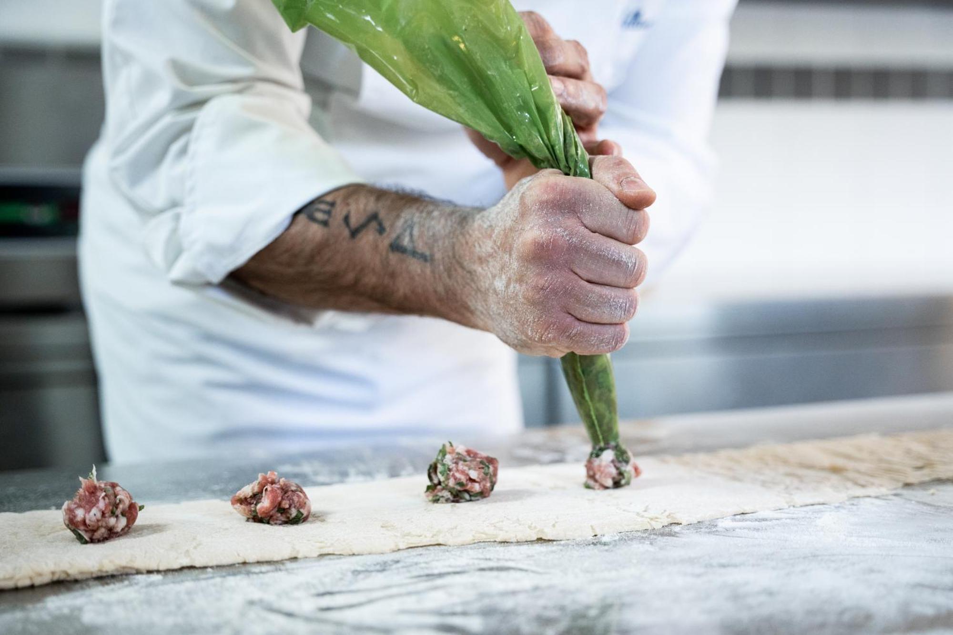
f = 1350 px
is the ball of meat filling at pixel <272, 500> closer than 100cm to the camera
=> Yes.
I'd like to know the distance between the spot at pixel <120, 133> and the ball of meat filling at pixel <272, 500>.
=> 35.3cm.
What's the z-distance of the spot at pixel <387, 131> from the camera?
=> 106.2cm.
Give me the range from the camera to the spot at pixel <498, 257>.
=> 74.8cm.
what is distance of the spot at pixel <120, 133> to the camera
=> 95.1cm.
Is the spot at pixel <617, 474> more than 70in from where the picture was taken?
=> No.
